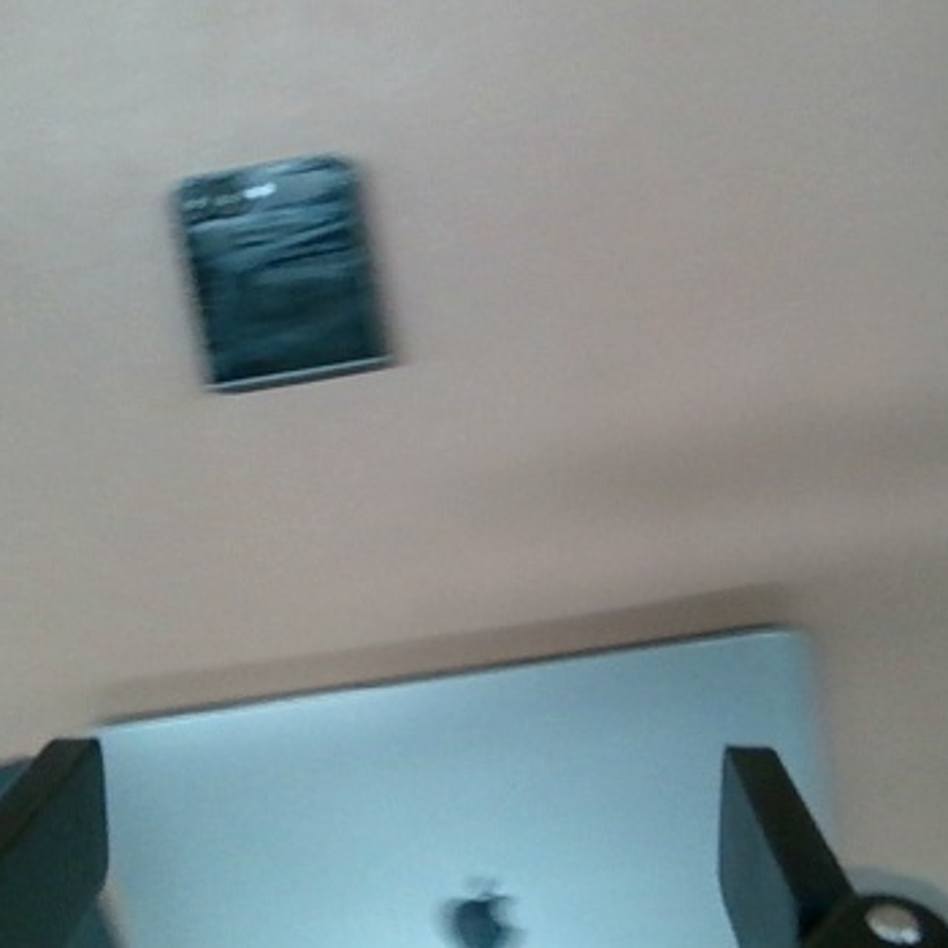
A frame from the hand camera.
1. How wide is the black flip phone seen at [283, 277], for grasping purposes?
7.3 centimetres.
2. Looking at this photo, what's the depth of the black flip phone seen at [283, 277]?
41.8 centimetres.
